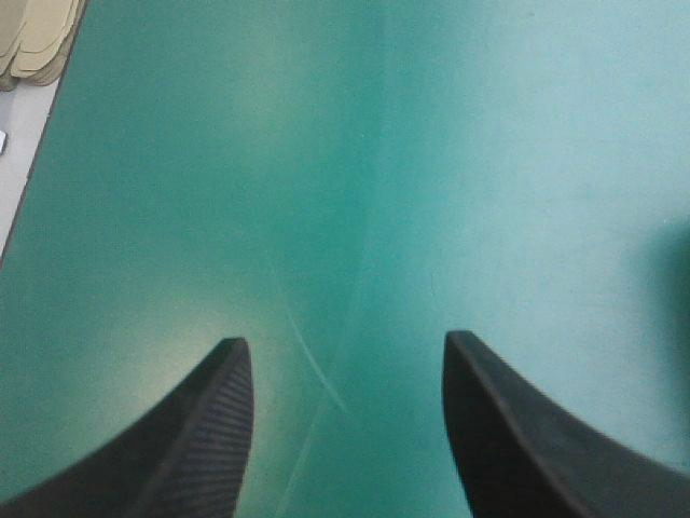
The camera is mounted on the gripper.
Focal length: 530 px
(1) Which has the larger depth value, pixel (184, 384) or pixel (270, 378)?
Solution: Pixel (270, 378)
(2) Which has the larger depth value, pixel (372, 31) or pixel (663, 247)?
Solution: Pixel (372, 31)
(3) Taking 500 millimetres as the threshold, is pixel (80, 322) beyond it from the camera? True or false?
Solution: False
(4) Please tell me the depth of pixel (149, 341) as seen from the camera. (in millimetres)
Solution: 281 millimetres
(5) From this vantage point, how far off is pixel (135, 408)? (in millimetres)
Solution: 274 millimetres
